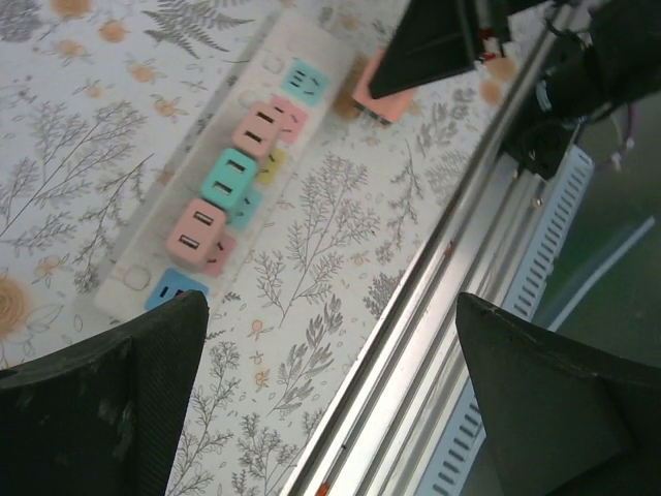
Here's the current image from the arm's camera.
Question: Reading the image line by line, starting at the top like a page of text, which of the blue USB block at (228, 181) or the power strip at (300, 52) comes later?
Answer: the blue USB block

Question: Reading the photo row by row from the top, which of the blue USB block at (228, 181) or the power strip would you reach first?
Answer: the power strip

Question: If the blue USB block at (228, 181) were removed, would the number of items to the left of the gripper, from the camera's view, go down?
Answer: yes

